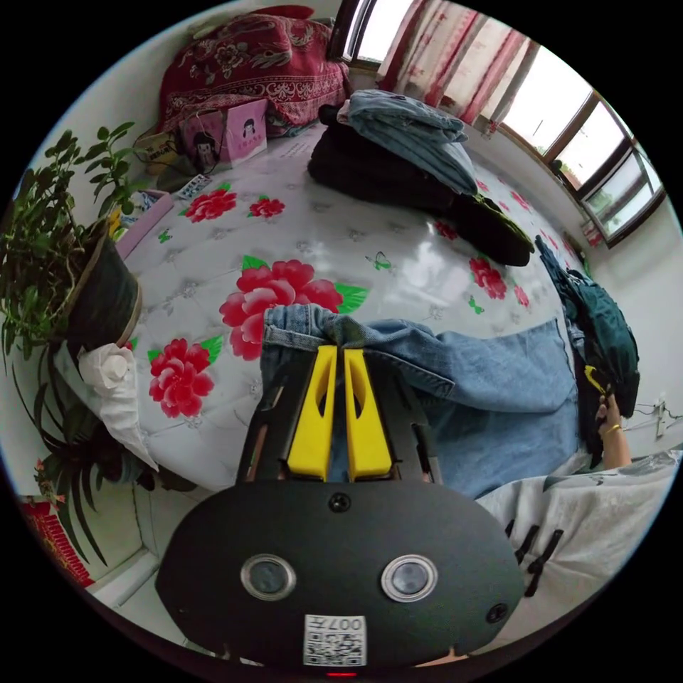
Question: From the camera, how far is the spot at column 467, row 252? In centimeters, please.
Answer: approximately 46.9 centimeters

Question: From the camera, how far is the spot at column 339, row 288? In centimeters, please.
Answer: approximately 35.2 centimeters

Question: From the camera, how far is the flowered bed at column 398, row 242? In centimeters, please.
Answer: approximately 41.9 centimeters

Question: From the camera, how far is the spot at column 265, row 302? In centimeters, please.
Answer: approximately 32.0 centimeters

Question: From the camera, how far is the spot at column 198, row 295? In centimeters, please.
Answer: approximately 30.2 centimeters

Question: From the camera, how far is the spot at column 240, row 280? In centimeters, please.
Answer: approximately 32.2 centimeters

